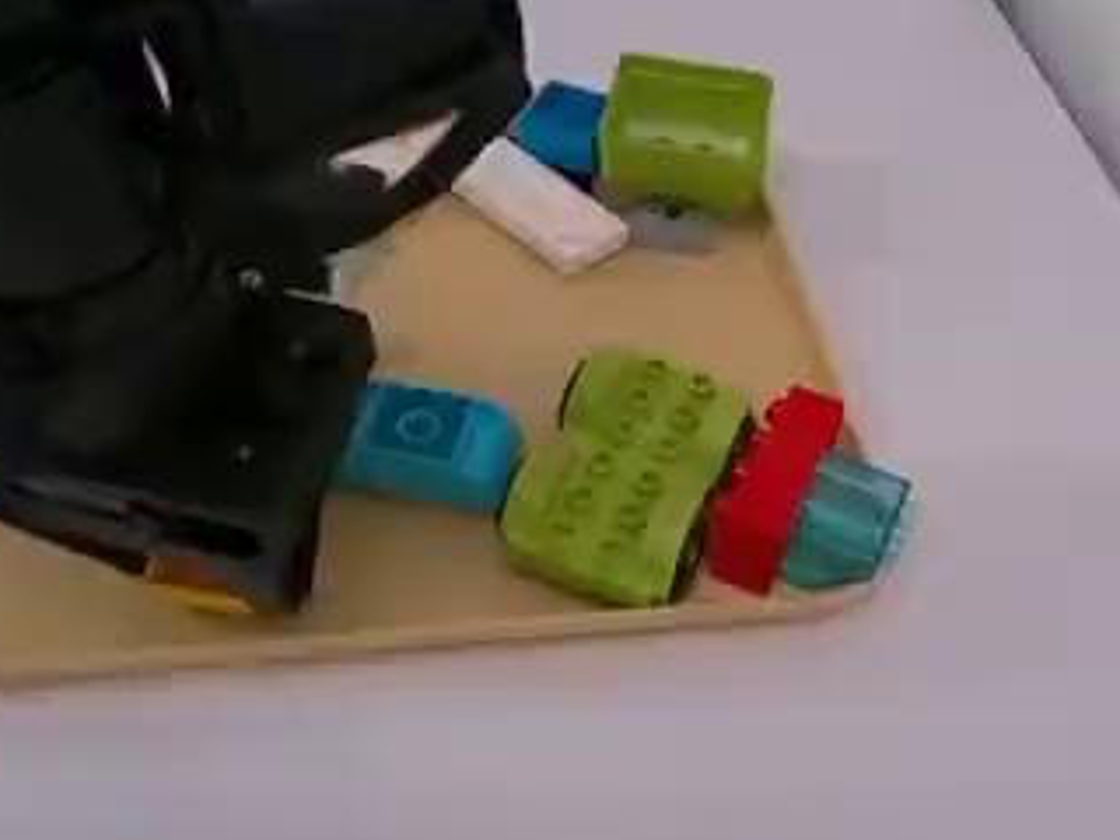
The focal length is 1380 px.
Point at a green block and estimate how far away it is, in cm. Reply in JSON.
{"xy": [628, 477], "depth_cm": 43.6}
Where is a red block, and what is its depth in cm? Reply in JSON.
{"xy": [778, 491], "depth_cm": 42.4}
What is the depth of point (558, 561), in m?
0.41
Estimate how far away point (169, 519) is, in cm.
33.3
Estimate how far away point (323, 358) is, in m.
0.34
